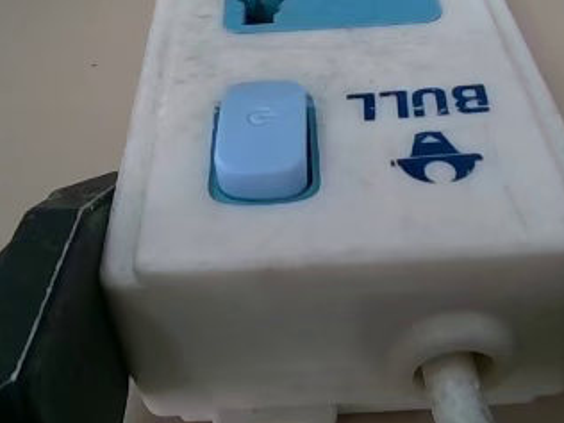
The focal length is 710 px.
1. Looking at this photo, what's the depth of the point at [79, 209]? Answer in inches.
3.1
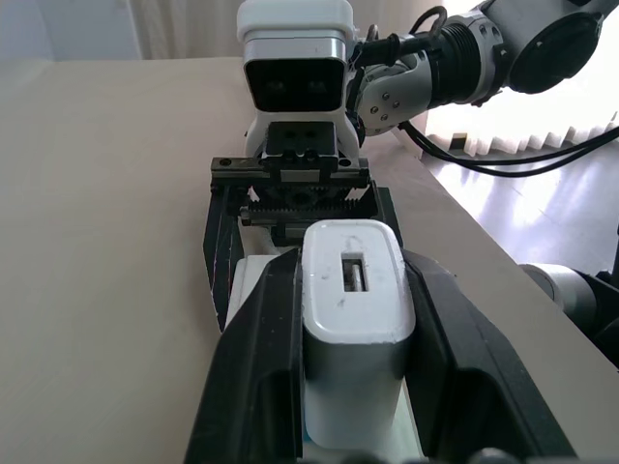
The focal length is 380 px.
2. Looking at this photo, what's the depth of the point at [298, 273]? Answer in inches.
3.4
